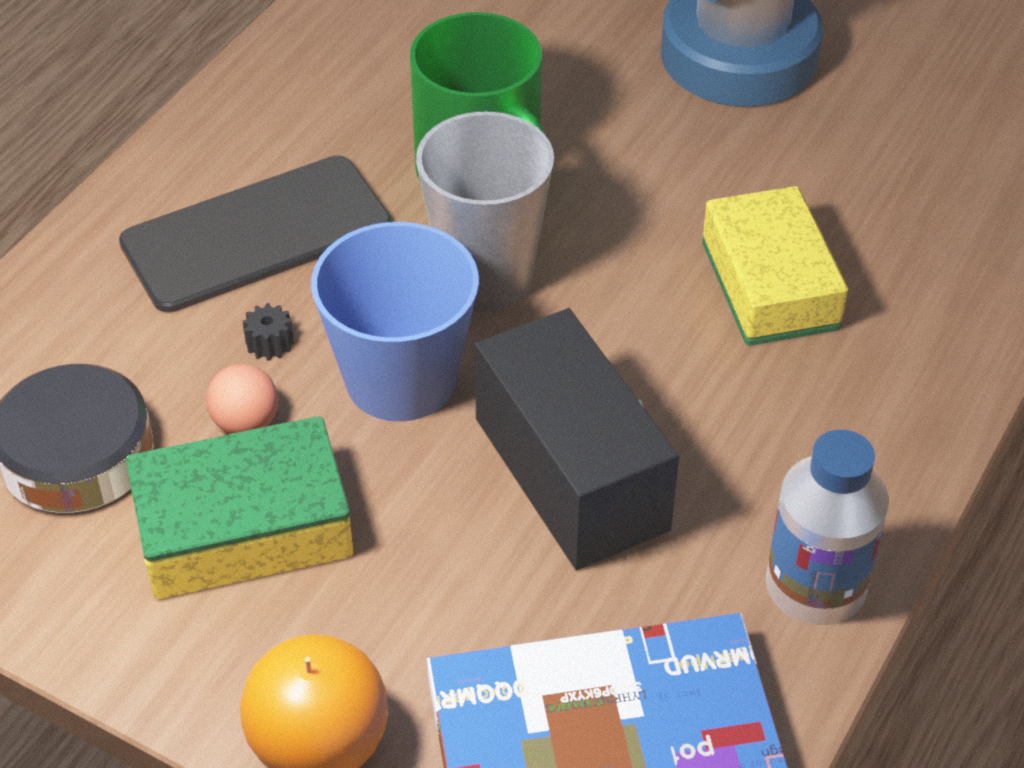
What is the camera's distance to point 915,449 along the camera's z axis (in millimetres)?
1066

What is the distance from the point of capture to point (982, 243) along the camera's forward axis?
1.175 m

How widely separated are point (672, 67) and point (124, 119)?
1083mm

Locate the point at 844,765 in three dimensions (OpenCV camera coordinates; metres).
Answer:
(0.286, 0.328, 1.641)

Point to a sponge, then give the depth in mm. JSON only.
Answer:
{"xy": [239, 507], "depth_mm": 987}

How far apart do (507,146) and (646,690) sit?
13.60 inches

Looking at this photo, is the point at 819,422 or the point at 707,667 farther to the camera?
the point at 819,422

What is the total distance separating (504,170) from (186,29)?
127.4cm

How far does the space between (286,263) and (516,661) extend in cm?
32.3

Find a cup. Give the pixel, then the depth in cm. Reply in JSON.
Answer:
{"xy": [396, 301], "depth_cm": 109.9}

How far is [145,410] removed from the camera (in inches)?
41.03

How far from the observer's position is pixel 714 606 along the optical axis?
996mm

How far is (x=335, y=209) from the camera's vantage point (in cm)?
118.1

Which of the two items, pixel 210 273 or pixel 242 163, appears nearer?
pixel 210 273

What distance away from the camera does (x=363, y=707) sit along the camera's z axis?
0.893 metres

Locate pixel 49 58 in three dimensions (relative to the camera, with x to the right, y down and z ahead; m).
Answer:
(-0.549, -0.386, 2.264)

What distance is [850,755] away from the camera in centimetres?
164.8

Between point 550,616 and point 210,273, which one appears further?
point 210,273

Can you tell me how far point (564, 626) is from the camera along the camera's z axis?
98.8cm
